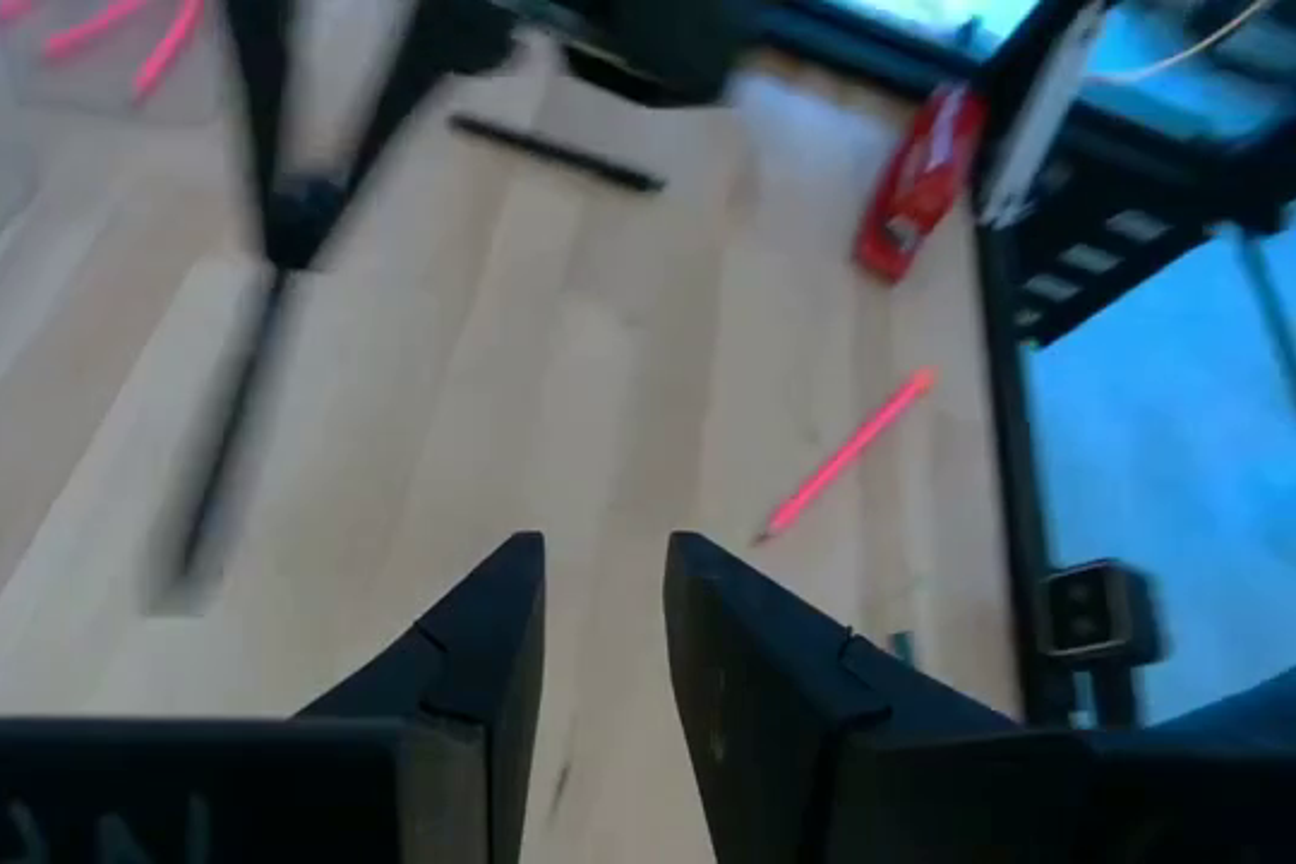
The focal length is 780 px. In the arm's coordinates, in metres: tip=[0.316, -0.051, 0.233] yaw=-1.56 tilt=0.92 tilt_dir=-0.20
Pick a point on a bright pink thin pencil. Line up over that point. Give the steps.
Bright pink thin pencil: at (922, 380)
Where the gripper would land: (405, 789)
Offset right in the image: about 0.297 m
Offset up in the image: about 0.241 m
Image right, in the arm's axes = (cos(yaw), sin(yaw)) = (cos(-1.56), sin(-1.56)) = (0.011, -1.000)
Image up, in the arm's axes = (-sin(yaw), cos(yaw)) = (1.000, 0.011)
Move = offset right * image right + offset up * image up = 0.297 * (0.011, -1.000) + 0.241 * (1.000, 0.011) = (0.244, -0.294) m
Goal = tip + move = (0.316, -0.051) + (0.244, -0.294) = (0.560, -0.345) m
Length of the move = sqrt(0.244^2 + (-0.294)^2) = 0.382 m
Lined up already (within 0.02 m)? 0.382 >= 0.02, so no
